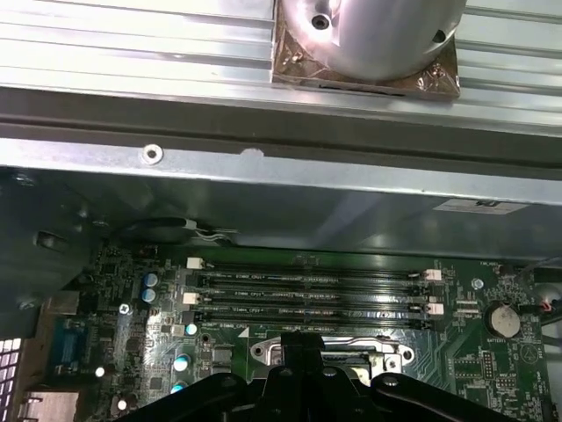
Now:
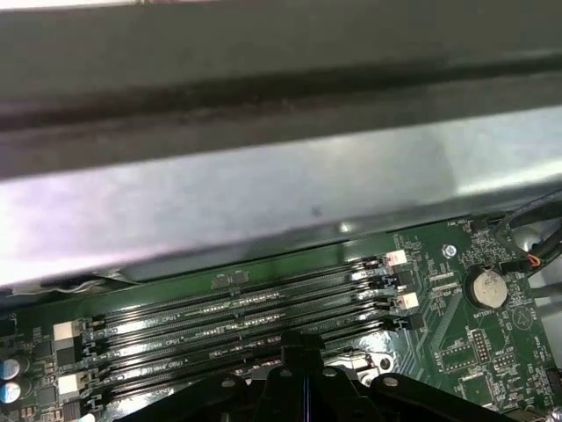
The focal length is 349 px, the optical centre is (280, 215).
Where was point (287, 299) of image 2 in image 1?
[343, 285]
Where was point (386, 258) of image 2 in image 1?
[426, 273]
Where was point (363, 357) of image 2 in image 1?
[391, 344]
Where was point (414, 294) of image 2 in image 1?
[441, 305]
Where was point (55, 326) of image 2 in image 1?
[189, 258]
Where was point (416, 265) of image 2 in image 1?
[448, 287]
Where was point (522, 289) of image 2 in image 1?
[534, 331]
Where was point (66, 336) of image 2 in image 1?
[195, 266]
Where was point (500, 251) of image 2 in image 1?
[521, 296]
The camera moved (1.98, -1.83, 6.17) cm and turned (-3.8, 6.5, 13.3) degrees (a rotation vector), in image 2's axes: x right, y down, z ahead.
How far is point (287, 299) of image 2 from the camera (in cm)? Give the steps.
Same point in image 1: (343, 285)
Lens distortion: small
Without the rotation = (343, 285) rotated by (3.8, -6.5, -13.3) degrees = (314, 249)
Shift in y = 249 - 299 = -50 px
Pixels from centre = 249 - 215 = 34 px
Depth = (focal length × move down - pixels from centre × move ahead) / shift = (349 × (-1.83) - 34 × 6.17) / (-50) = (-638.67 - 209.78) / (-50) = -848.45 / (-50) = 17.0 cm
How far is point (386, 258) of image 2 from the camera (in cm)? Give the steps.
Same point in image 1: (426, 273)
Lens distortion: small
Without the rotation = (426, 273) rotated by (3.8, -6.5, -13.3) degrees = (387, 219)
Shift in y = 219 - 258 = -39 px
Pixels from centre = 219 - 215 = 4 px
Depth = (focal length × move down - pixels from centre × move ahead) / shift = (349 × (-1.83) - 4 × 6.17) / (-39) = (-638.67 - 24.68) / (-39) = -663.35 / (-39) = 17.0 cm
